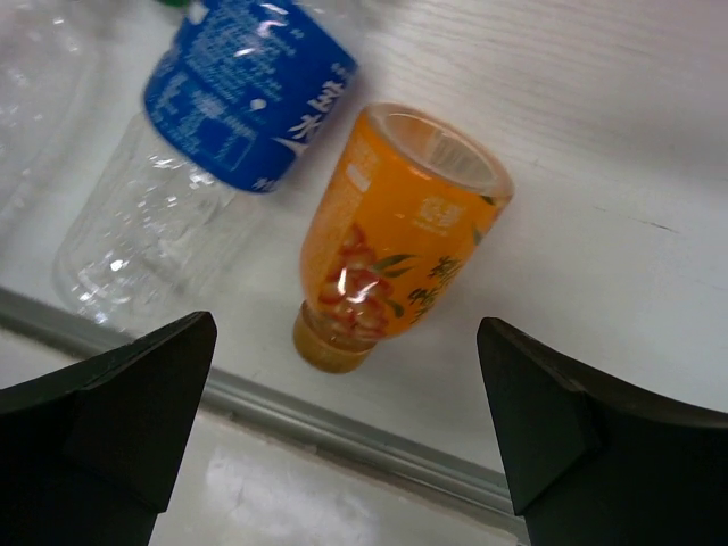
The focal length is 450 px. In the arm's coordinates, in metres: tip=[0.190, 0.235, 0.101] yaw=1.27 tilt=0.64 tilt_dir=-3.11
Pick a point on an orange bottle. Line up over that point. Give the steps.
Orange bottle: pixel (415, 193)
Going straight down, the gripper lands at: (360, 308)
Error right in the picture ~ 0.021 m
Error up in the picture ~ 0.045 m
Picture right, in the arm's axes = (cos(yaw), sin(yaw)) = (cos(1.27), sin(1.27)) = (0.296, 0.955)
Picture up, in the arm's axes = (-sin(yaw), cos(yaw)) = (-0.955, 0.296)
Move = error right * picture right + error up * picture up = 0.021 * (0.296, 0.955) + 0.045 * (-0.955, 0.296) = (-0.037, 0.033) m
New position = tip + move = (0.190, 0.235) + (-0.037, 0.033) = (0.153, 0.268) m
Distance to move = sqrt((-0.037)**2 + 0.033**2) = 0.050 m
Lined up before moving (within 0.02 m)? 0.050 >= 0.02, so no
